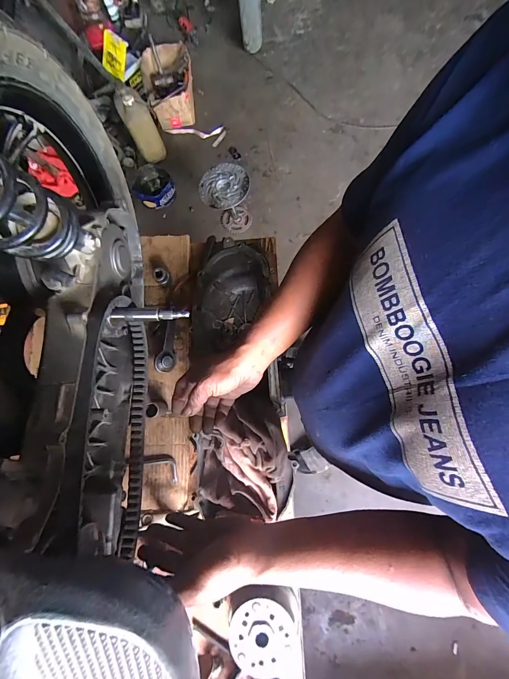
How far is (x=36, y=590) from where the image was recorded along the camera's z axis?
0.130 metres

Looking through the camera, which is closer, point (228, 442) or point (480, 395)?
point (480, 395)

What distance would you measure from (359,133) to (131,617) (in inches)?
77.93

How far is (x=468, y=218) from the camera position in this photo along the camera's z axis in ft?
0.618

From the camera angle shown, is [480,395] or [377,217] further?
[377,217]

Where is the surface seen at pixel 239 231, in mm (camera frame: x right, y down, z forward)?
(-70, -522, 1487)

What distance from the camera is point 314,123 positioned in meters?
1.685

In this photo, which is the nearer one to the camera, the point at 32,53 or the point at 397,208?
the point at 397,208

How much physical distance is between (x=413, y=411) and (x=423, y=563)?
191mm

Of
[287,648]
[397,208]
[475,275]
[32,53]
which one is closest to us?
[475,275]

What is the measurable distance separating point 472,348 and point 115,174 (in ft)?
1.894

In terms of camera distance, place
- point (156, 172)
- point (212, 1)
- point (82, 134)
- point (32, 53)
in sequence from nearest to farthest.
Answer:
point (32, 53) → point (82, 134) → point (156, 172) → point (212, 1)

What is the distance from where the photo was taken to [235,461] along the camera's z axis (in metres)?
0.483

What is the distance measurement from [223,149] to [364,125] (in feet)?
2.484

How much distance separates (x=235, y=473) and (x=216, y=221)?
58.26 inches

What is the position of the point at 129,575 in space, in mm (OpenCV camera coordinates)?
(-63, 119, 155)

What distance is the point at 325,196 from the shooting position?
1.507m

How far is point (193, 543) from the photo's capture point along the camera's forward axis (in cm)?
38.8

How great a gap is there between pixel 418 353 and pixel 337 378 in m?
0.099

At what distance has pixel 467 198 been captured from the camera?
19.1 centimetres

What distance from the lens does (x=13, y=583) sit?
129mm

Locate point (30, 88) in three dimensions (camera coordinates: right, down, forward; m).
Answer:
(-0.243, -0.272, 0.332)

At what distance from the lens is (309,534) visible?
0.345 meters
